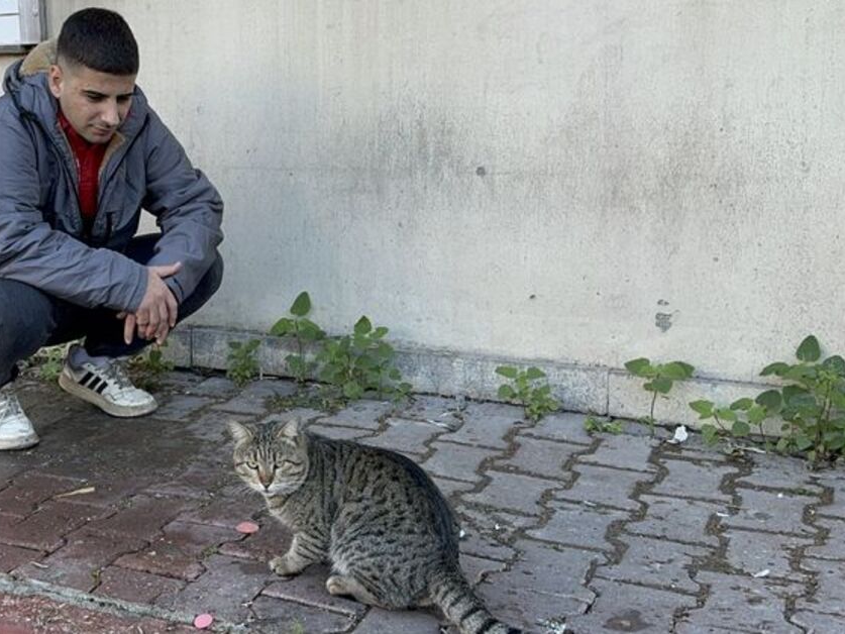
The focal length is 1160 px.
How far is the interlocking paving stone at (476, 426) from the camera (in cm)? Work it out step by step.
Edge pixels: (438, 439), (525, 424)
Physical size: about 33.5 cm
Size in the image = sqrt((525 - 438)^2 + (439 - 424)^2) = 88 px
Depth = focal length * physical size / size in the image = 1160 * 33.5 / 88 = 441.6 cm
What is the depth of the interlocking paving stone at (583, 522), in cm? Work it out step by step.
Edge pixels: (526, 531), (610, 545)
Physical size: about 25.4 cm
Size in the image = sqrt((610 - 526)^2 + (545 - 531)^2) = 85 px
Depth = focal length * physical size / size in the image = 1160 * 25.4 / 85 = 346.6 cm
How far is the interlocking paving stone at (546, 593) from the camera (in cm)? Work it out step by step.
Edge pixels: (480, 591), (593, 592)
Physical size: about 29.8 cm
Size in the image = sqrt((593 - 480)^2 + (592 - 591)^2) = 113 px
Depth = focal length * physical size / size in the image = 1160 * 29.8 / 113 = 305.9 cm
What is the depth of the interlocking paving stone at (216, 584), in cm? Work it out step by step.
Edge pixels: (171, 605), (273, 578)
Physical size: about 28.1 cm
Size in the image = sqrt((273 - 171)^2 + (605 - 578)^2) = 106 px
Depth = focal length * physical size / size in the image = 1160 * 28.1 / 106 = 307.5 cm
